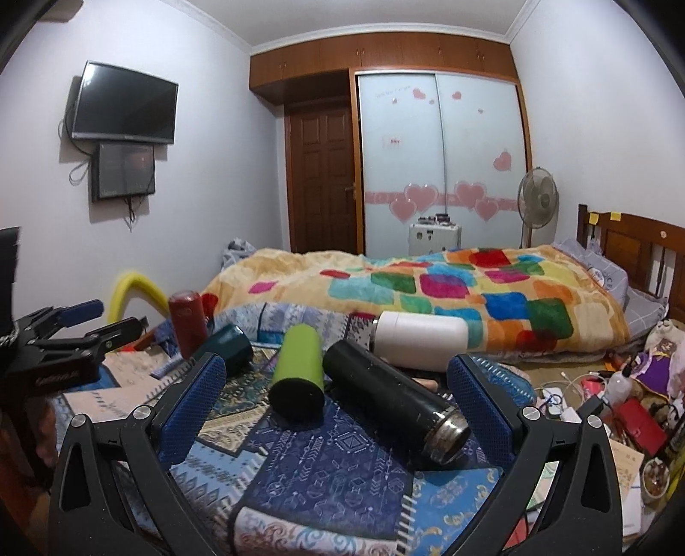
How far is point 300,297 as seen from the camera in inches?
27.59

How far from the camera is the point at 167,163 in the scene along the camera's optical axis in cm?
128.8

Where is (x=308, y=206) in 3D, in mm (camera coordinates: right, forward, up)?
(-299, 2902, 867)

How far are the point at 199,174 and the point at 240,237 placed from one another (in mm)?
716

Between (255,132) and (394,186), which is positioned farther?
(255,132)

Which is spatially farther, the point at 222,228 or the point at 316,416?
the point at 222,228

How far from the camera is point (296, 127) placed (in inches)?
104.51

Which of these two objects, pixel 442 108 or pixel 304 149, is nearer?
pixel 442 108

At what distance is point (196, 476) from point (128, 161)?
1444 mm

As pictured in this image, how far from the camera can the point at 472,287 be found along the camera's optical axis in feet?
2.584

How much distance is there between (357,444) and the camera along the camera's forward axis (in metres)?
0.246

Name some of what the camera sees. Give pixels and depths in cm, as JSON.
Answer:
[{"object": "lime cup", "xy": [297, 368], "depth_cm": 29.4}, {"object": "colourful blanket", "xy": [428, 291], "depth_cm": 77.5}, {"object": "dark green cup", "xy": [226, 347], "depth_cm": 36.9}]

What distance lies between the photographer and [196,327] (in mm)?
384

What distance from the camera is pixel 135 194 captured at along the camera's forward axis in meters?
1.038

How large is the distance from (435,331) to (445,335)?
0.049ft

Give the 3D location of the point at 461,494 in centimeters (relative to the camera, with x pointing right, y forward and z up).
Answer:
(11.6, 16.4, -19.4)

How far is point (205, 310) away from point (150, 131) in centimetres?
112.0

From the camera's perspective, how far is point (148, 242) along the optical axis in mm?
1231
